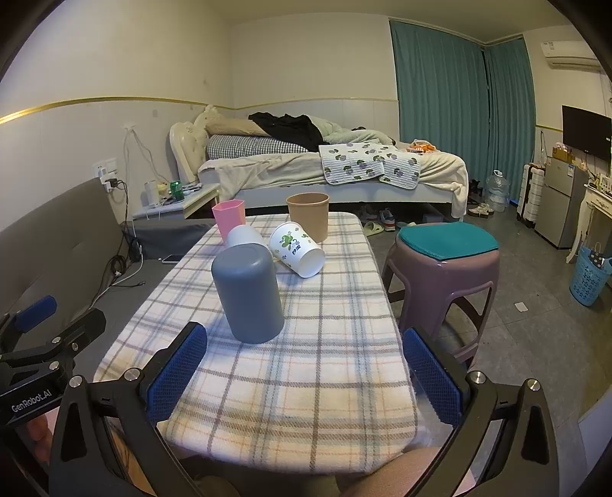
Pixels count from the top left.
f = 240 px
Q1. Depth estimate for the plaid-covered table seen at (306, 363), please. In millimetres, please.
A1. Depth: 231 mm.

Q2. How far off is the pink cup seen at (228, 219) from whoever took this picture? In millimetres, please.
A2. Estimated at 444 mm.

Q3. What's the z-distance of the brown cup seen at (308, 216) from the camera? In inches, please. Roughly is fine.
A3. The camera is 18 in from the brown cup seen at (308, 216).

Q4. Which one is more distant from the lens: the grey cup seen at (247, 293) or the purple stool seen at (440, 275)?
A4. The purple stool.

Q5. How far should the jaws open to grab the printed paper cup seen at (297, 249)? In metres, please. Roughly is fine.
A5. About 0.06 m.

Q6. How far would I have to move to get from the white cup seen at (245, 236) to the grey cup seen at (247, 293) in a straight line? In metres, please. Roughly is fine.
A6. ~0.16 m

